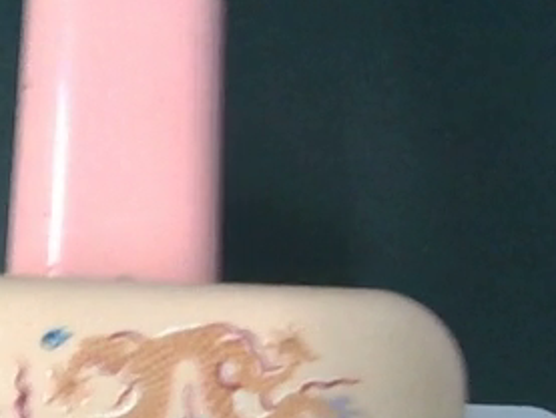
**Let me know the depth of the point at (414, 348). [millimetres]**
81 millimetres

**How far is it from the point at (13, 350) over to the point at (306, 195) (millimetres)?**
117 millimetres

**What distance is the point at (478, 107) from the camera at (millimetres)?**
201 millimetres

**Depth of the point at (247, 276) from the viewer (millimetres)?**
174 millimetres

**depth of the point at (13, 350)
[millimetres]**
71 millimetres

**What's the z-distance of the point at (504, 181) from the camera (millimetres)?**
197 millimetres

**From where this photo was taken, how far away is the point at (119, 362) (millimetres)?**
73 millimetres

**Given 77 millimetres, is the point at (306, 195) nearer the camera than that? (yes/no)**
no

